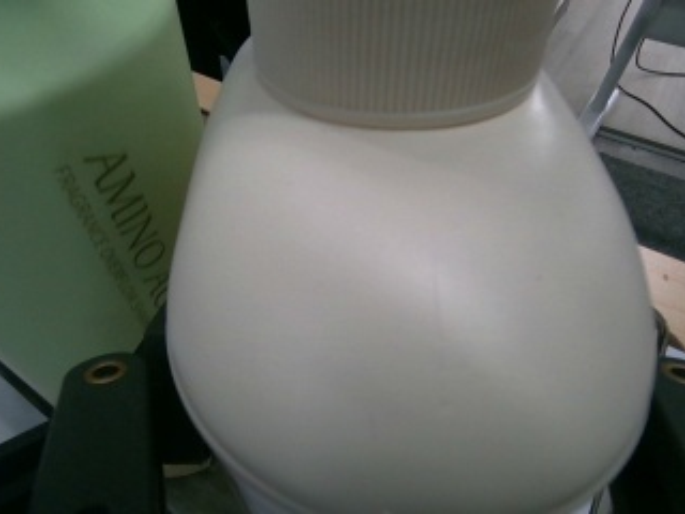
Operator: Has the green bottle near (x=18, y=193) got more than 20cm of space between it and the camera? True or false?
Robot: false
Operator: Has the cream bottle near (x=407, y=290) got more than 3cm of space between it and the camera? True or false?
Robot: true
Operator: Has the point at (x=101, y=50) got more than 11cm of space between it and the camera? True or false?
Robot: false
